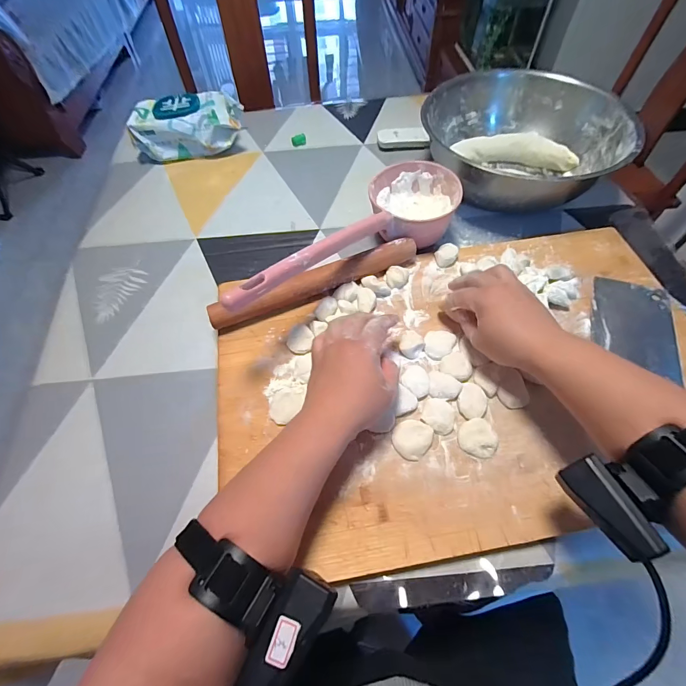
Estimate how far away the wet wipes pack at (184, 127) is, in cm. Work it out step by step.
Opposite edges: (127, 128), (242, 111)
True span ≈ 21.4 cm
Span in the image = sqrt((242 - 127)^2 + (128 - 111)^2) = 116 px
Focal length ≈ 360 px
Depth = focal length * true span / span in the image = 360 * 21.4 / 116 = 66.4 cm
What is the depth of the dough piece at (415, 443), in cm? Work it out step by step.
Opposite edges: (391, 438), (433, 438)
True span ≈ 4.3 cm
Span in the image = 433 - 391 = 42 px
Depth = focal length * true span / span in the image = 360 * 4.3 / 42 = 36.9 cm
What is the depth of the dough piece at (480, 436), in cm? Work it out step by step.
Opposite edges: (478, 418), (478, 459)
True span ≈ 4.1 cm
Span in the image = 459 - 418 = 41 px
Depth = focal length * true span / span in the image = 360 * 4.1 / 41 = 36.0 cm
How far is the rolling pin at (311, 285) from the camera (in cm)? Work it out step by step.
Opposite edges: (210, 321), (416, 248)
True span ≈ 27.1 cm
Span in the image = sqrt((416 - 210)^2 + (321 - 248)^2) = 219 px
Depth = focal length * true span / span in the image = 360 * 27.1 / 219 = 44.5 cm
